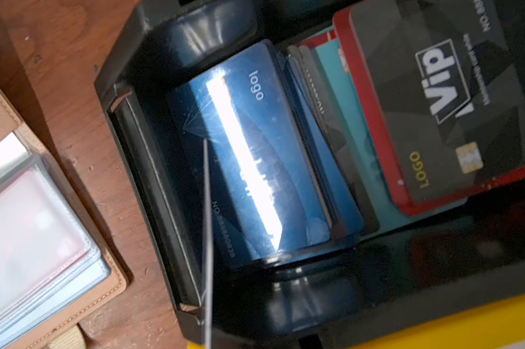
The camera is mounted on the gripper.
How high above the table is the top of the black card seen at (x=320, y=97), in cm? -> 2
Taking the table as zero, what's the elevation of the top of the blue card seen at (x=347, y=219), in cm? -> 3
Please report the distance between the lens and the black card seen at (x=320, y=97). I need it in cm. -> 17
